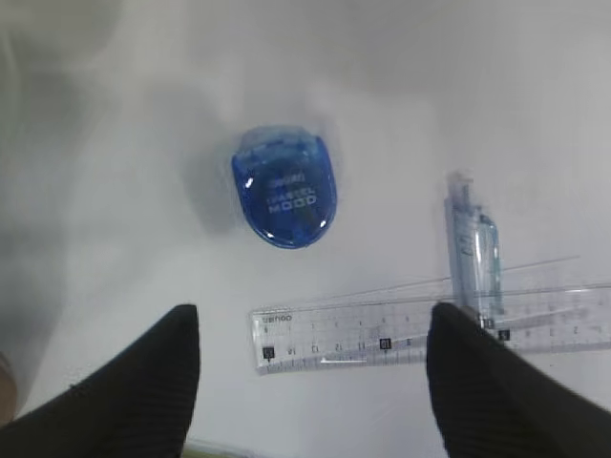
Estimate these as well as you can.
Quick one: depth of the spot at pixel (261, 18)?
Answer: 17.4 cm
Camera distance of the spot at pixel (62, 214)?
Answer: 17.8 cm
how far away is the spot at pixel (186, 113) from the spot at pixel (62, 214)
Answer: 6.0 cm
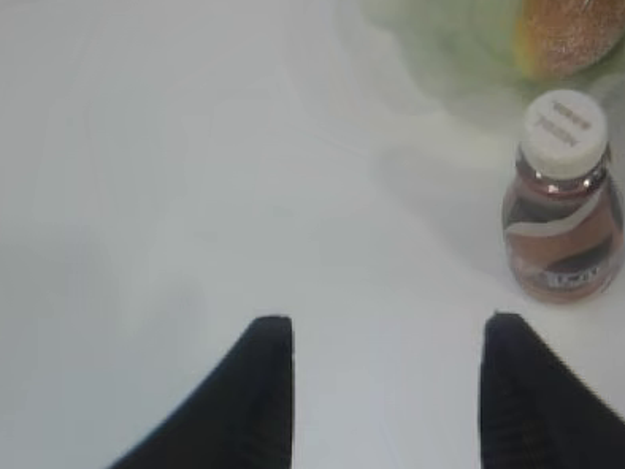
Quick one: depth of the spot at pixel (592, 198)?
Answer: 31.4 cm
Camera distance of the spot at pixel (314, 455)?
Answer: 43.6 cm
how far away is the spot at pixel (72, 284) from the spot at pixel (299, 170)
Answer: 16.2 cm
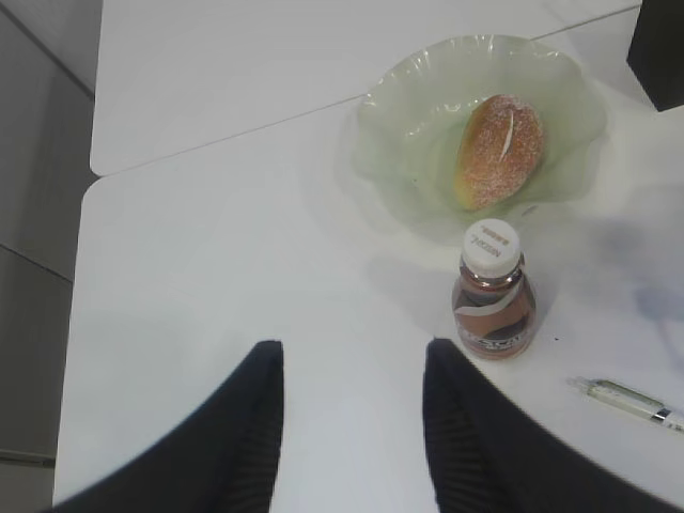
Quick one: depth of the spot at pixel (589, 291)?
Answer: 43.1 cm
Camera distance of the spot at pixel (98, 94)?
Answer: 71.9 cm
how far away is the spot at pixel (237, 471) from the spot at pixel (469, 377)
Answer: 4.5 cm
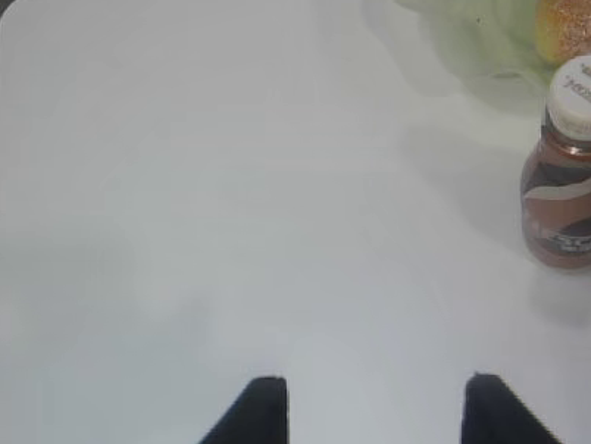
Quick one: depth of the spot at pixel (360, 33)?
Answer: 52.3 cm
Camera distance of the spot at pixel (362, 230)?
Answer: 46.5 cm
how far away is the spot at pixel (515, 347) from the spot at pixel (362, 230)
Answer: 12.2 cm
